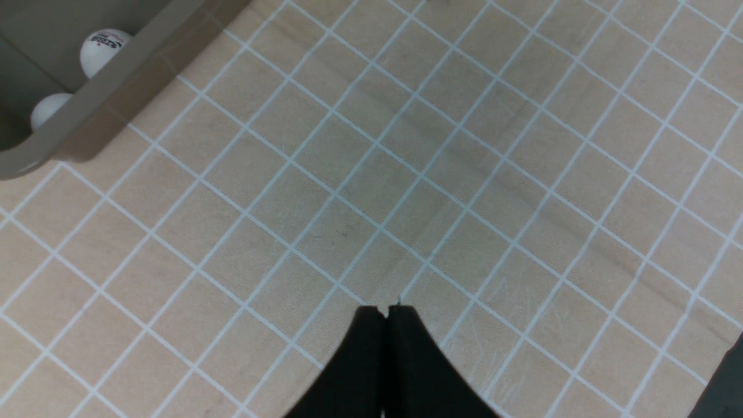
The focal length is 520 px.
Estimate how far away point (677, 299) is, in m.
0.353
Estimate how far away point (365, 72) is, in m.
0.372
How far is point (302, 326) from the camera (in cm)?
33.3
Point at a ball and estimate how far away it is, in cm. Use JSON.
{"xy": [107, 41], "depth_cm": 31.7}
